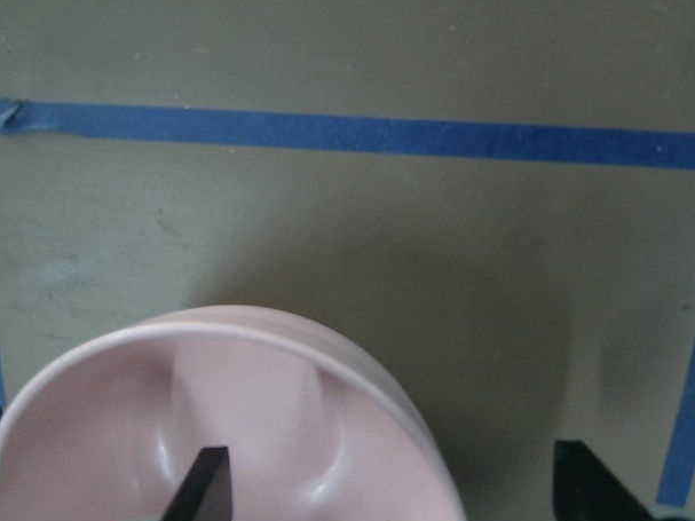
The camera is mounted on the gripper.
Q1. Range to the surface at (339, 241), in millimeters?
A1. 161 millimeters.

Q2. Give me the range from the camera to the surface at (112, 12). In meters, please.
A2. I'd estimate 0.150 meters.

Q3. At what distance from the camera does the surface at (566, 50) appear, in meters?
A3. It's about 0.142 meters away.

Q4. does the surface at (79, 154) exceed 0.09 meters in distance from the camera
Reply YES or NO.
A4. YES

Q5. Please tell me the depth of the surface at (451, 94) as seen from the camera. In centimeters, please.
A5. Maybe 14.7 centimeters.

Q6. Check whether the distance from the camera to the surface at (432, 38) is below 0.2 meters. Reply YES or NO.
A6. YES

